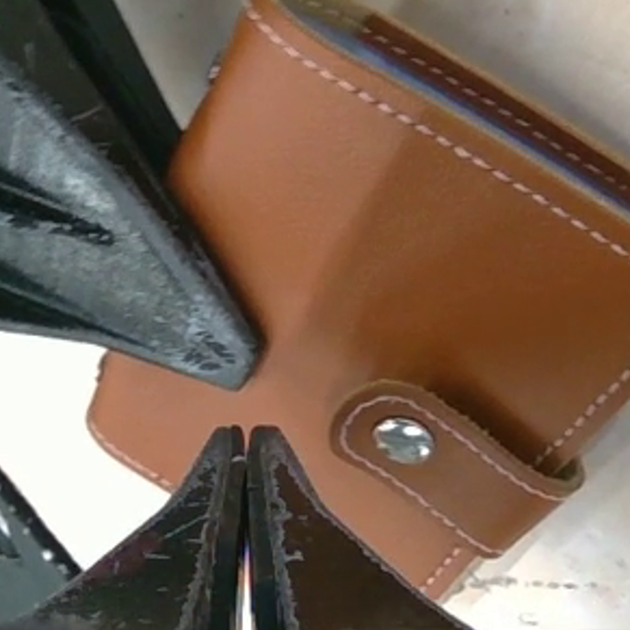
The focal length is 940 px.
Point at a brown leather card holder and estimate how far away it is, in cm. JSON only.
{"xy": [473, 289], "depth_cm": 13.1}
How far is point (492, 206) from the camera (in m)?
0.124
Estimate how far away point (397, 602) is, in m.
0.081
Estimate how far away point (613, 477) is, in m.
0.156
